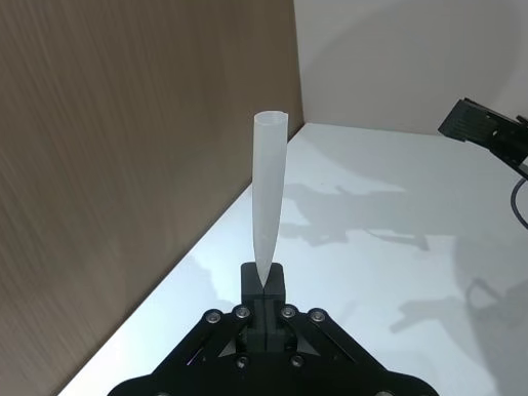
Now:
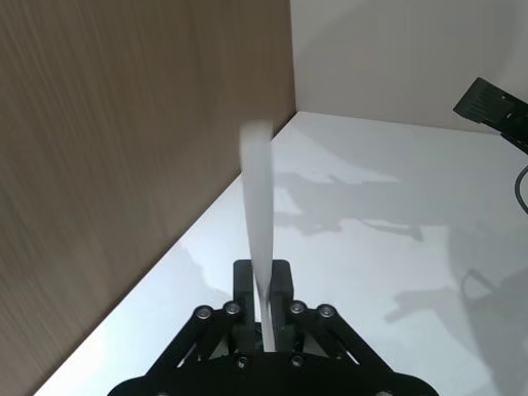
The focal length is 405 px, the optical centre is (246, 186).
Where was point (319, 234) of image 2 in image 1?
[325, 245]
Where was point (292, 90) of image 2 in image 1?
[299, 102]
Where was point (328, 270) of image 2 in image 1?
[334, 280]
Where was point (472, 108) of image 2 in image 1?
[455, 128]
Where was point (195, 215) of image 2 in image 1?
[204, 228]
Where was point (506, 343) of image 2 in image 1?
[512, 352]
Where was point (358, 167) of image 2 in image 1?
[364, 178]
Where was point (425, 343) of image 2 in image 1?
[430, 352]
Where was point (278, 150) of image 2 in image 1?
[286, 162]
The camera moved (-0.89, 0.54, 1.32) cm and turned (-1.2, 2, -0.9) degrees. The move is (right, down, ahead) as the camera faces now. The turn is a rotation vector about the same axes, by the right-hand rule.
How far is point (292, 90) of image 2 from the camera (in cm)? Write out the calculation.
In image 1: (299, 102)
Lens distortion: small
Corrected for the turn = (299, 102) rotated by (1.2, -2, 0.9) degrees = (286, 94)
Parallax in x = 286 - 292 = -6 px, too small to triangulate
Estimated depth ≈ 78.6 cm
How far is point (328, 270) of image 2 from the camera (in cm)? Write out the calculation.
In image 1: (334, 280)
Lens distortion: small
Corrected for the turn = (334, 280) rotated by (1.2, -2, 0.9) degrees = (318, 272)
Parallax in x = 318 - 328 = -10 px
Pixels from centre = 318 - 246 = 72 px
Depth = (focal length * move right - pixels from centre * move ahead) / parallax = (405 * (-0.89) - 72 * 1.32) / (-10) = (-360.45 - 95.04) / (-10) = -455.49 / (-10) = 45.5 cm
